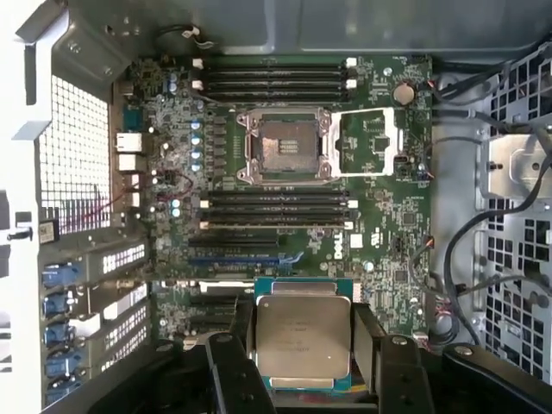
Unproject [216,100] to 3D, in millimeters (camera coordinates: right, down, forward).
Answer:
(-60, -110, 339)

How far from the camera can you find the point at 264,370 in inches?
6.13

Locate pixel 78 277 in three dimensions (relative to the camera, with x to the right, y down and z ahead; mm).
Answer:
(-139, 46, 238)

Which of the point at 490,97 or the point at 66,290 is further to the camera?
the point at 490,97

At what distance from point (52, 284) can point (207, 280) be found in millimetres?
108

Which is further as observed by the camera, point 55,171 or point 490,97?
point 490,97

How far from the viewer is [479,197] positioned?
0.360 m

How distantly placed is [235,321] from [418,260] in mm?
270

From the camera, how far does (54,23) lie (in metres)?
0.208

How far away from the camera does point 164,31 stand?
28.8 cm

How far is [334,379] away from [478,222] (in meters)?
0.261

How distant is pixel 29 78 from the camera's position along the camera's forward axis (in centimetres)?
20.9

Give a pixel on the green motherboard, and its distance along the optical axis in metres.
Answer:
[379,232], 0.347 metres

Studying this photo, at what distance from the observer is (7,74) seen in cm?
20.8

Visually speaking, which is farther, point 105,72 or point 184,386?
point 105,72

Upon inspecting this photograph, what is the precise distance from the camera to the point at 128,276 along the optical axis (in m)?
0.296

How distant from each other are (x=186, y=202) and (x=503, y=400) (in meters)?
0.303

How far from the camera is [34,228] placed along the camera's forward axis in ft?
0.648
